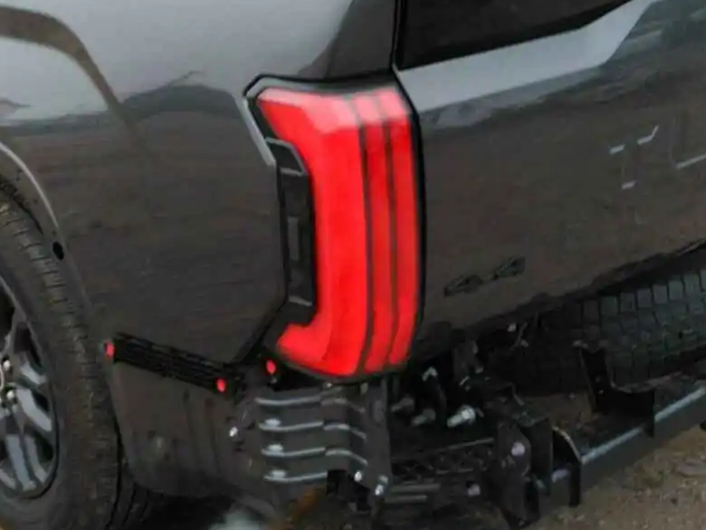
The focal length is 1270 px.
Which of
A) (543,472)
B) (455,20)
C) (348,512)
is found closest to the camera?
(455,20)

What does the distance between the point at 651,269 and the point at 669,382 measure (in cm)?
31

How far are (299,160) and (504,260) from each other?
405 mm

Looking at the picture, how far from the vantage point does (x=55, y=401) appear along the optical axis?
8.93 feet

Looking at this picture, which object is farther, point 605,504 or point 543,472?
point 605,504

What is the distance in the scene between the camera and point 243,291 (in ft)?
6.84

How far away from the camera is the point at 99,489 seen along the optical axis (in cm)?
276

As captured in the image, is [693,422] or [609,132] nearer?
[609,132]

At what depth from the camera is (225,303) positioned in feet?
6.97

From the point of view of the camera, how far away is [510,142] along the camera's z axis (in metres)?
2.03

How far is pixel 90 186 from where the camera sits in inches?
91.6

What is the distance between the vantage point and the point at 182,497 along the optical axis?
304cm

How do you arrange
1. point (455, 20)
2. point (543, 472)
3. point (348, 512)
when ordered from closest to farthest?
point (455, 20) → point (543, 472) → point (348, 512)

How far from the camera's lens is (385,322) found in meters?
1.97

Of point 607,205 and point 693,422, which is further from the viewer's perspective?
point 693,422

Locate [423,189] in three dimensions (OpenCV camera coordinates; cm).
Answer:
(11, -12, 193)

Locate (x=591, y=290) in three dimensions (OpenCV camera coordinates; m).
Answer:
(0.43, 0.04, 2.34)

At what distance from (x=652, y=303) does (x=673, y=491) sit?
0.91 meters

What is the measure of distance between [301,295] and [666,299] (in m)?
0.99

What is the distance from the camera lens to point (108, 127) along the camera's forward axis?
2.26 m

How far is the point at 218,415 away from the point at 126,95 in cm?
59

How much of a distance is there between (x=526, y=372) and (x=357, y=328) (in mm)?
718

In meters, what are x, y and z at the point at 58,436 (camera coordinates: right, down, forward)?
(-0.65, 0.38, 2.77)
